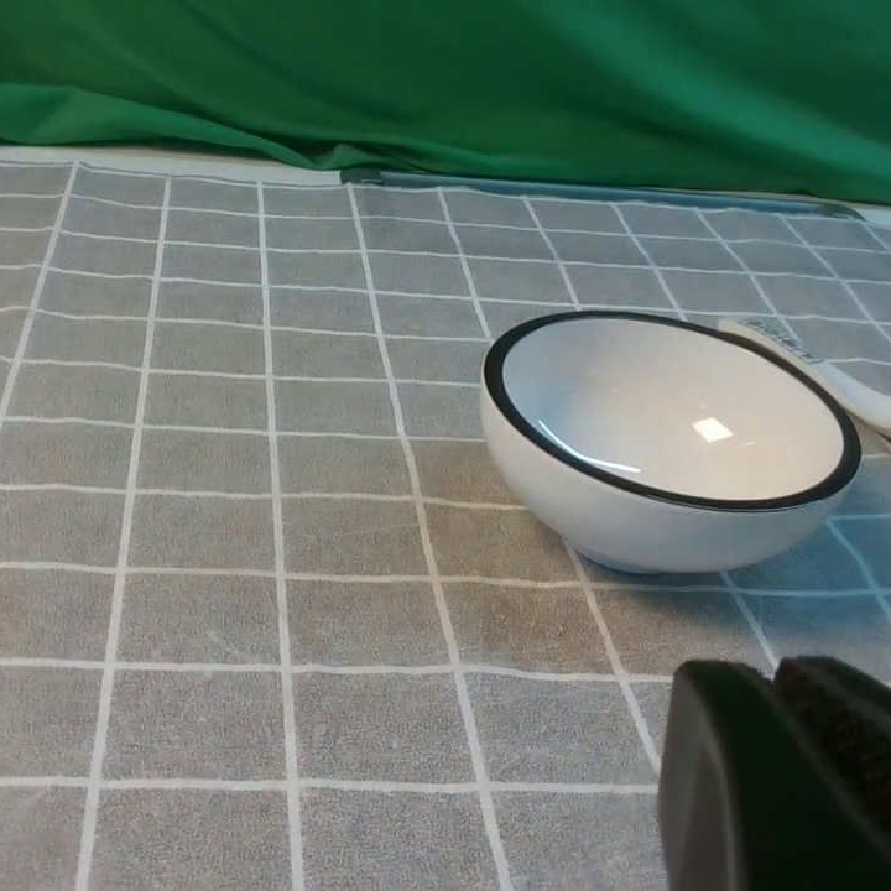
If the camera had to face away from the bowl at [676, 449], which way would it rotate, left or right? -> left
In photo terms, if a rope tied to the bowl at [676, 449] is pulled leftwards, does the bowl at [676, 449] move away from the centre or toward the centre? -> toward the centre
